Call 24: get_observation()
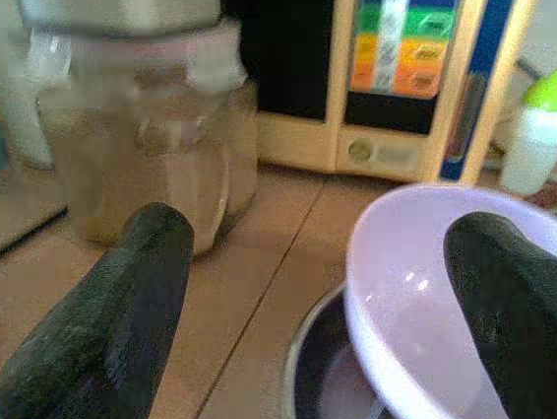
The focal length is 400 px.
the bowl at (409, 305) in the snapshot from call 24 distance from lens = 0.206 m
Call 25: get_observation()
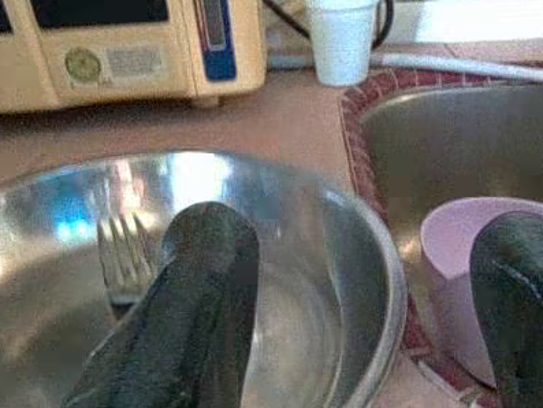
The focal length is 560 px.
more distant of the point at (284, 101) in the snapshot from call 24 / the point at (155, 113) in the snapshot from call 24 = the point at (284, 101) in the snapshot from call 24
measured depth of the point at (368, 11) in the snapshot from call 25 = 0.369 m
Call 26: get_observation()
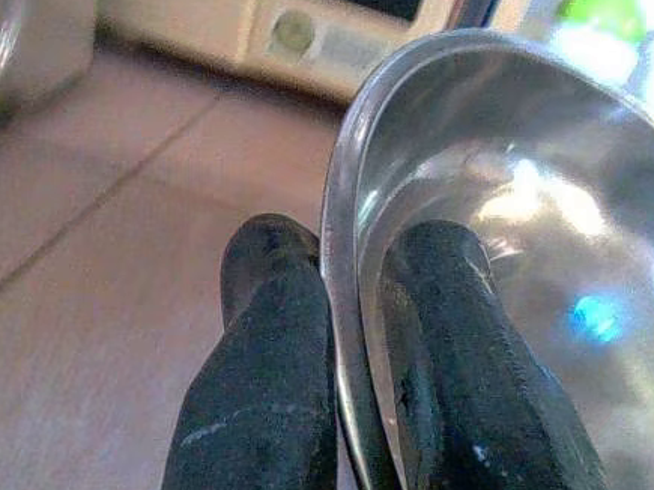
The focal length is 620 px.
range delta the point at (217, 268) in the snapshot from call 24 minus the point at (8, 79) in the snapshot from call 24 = -0.078 m
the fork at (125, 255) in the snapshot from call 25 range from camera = 0.237 m
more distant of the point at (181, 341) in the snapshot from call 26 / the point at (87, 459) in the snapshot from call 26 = the point at (181, 341) in the snapshot from call 26
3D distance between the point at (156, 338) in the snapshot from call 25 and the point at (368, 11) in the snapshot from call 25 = 0.344 m
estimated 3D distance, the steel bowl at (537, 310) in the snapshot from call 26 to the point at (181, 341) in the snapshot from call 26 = 0.104 m
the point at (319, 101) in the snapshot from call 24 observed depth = 0.328 m
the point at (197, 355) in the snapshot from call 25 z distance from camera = 0.065 m
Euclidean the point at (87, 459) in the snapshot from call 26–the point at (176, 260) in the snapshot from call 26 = 0.077 m
